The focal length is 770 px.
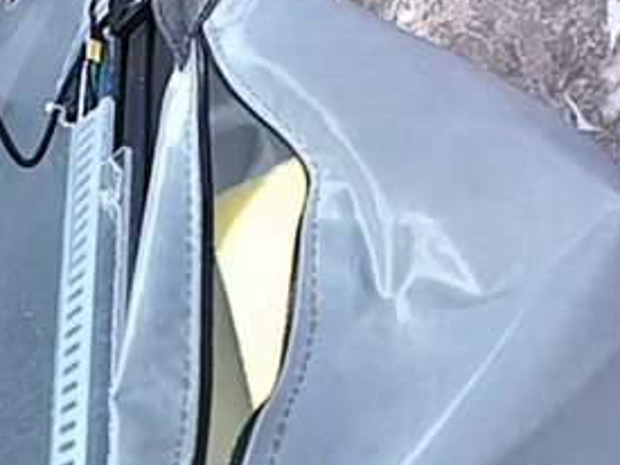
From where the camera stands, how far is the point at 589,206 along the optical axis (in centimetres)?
12.5

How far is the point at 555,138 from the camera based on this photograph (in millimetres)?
140

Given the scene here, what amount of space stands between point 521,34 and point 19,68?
0.510 meters

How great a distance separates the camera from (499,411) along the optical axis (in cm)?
9.3

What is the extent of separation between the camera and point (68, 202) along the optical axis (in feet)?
1.502

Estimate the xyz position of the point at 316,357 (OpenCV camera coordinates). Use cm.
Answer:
(0.1, 1.7, 10.5)

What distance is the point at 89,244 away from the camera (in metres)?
0.420

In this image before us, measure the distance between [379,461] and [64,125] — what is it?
0.462m

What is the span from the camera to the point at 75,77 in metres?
0.520

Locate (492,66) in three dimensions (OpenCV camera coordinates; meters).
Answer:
(0.062, -0.056, 0.253)

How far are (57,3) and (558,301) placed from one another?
0.605 m

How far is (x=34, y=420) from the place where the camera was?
0.405m

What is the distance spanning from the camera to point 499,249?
0.116m

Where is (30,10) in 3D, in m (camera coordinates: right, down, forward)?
(-0.254, -0.217, 0.679)

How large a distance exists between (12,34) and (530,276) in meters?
0.690

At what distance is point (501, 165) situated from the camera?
0.131 metres
